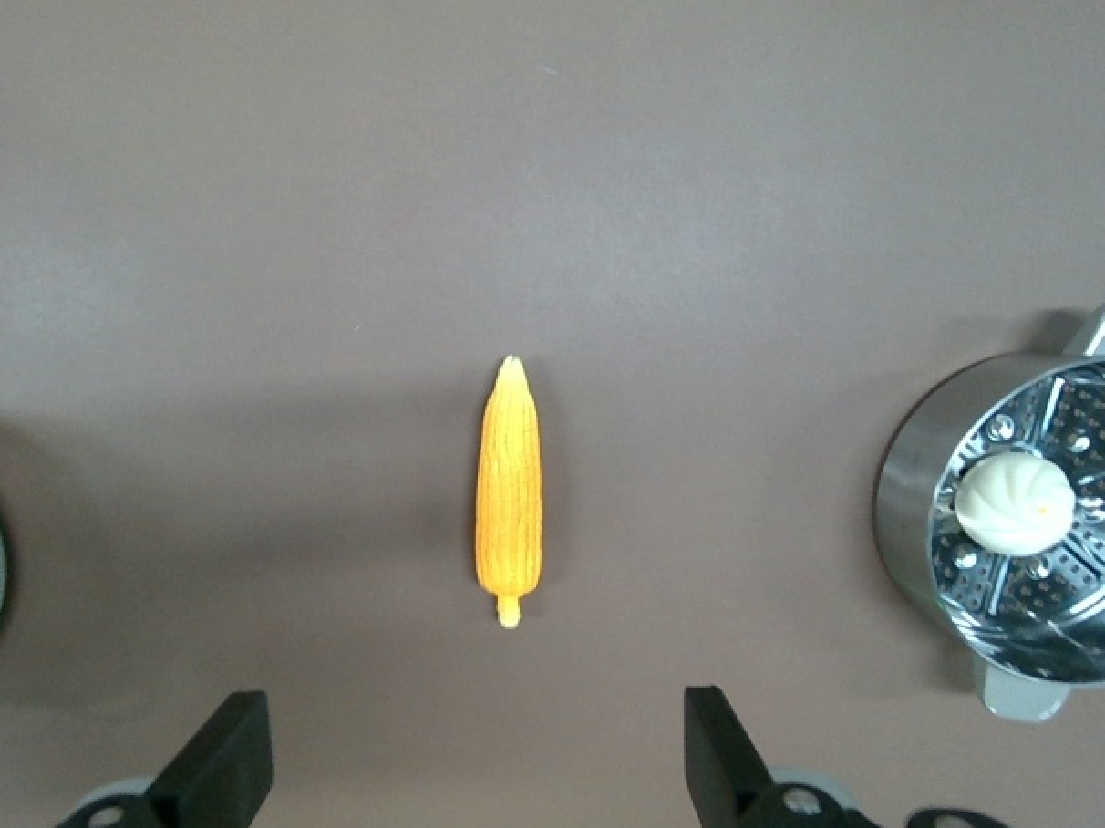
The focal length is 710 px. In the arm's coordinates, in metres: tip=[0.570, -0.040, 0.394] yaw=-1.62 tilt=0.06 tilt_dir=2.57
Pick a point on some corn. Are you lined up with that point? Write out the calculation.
Corn: at (511, 455)
Where the gripper would land: (521, 441)
Offset right in the image ≈ -0.008 m
Offset up in the image ≈ -0.009 m
Image right, in the arm's axes = (cos(yaw), sin(yaw)) = (cos(-1.62), sin(-1.62)) = (-0.049, -0.999)
Image up, in the arm's axes = (-sin(yaw), cos(yaw)) = (0.999, -0.049)
Move = offset right × image right + offset up × image up = -0.008 × (-0.049, -0.999) + (-0.009) × (0.999, -0.049) = (-0.009, 0.008) m
Goal = tip + move = (0.570, -0.040) + (-0.009, 0.008) = (0.561, -0.032) m
Distance to move = √((-0.009)² + 0.008²) = 0.012 m
Lined up (within 0.02 m)? 0.012 < 0.02, so yes
